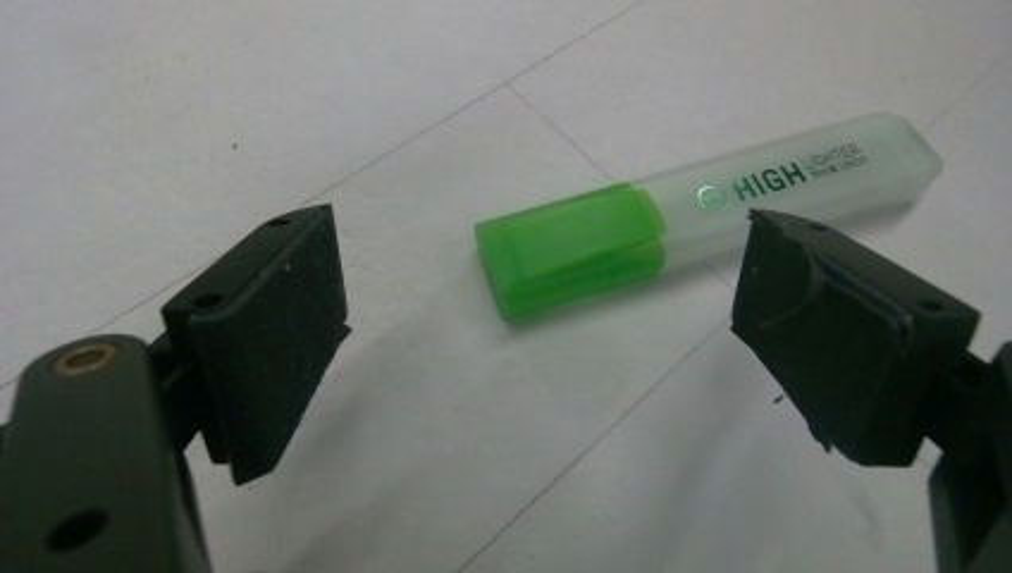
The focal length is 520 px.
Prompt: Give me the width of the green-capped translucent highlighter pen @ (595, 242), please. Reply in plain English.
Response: The estimated width of the green-capped translucent highlighter pen @ (595, 242) is 2.2 centimeters.

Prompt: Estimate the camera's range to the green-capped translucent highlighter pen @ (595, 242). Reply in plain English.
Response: From the lens, the green-capped translucent highlighter pen @ (595, 242) is about 11.9 centimeters away.

